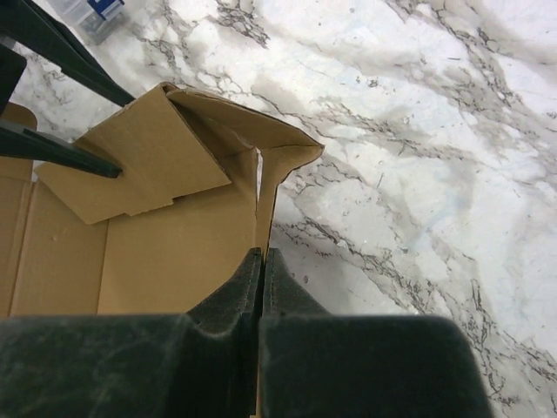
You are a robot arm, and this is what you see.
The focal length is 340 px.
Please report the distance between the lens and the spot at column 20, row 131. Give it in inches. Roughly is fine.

7in

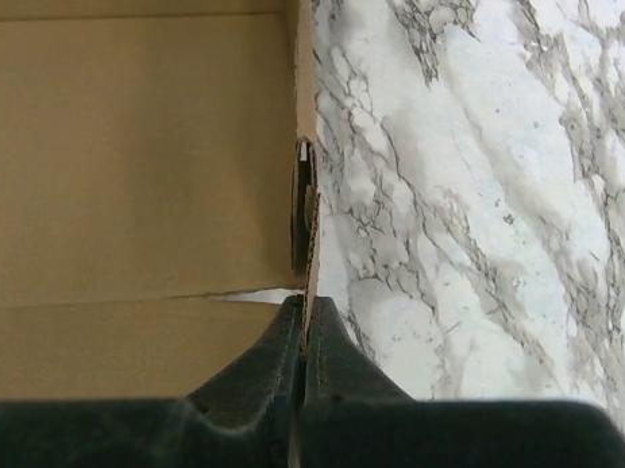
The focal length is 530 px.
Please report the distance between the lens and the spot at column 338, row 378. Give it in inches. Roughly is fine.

3in

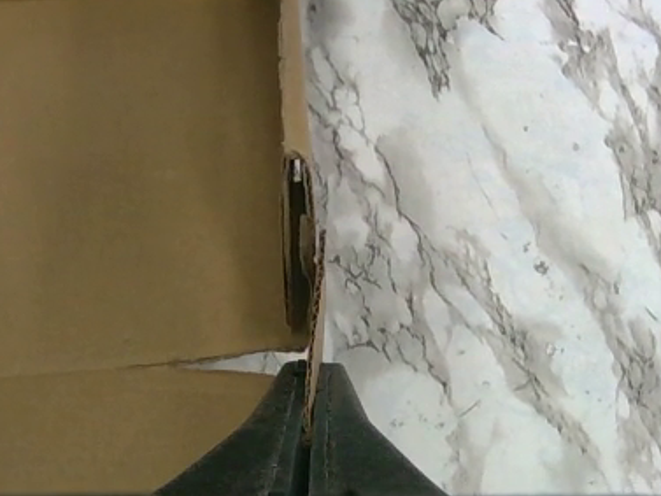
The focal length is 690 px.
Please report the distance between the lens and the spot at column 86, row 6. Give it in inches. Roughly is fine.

11in

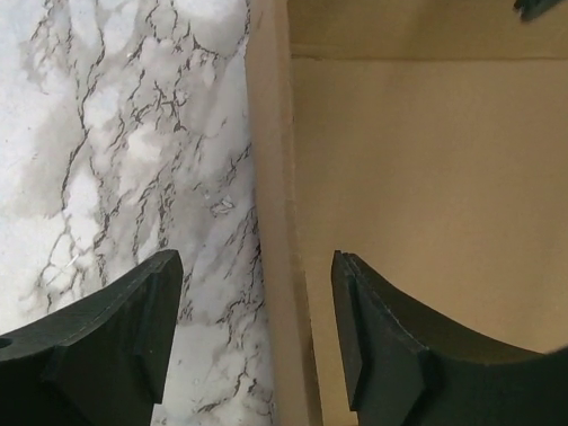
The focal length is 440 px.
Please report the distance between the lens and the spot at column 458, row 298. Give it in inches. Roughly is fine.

9in

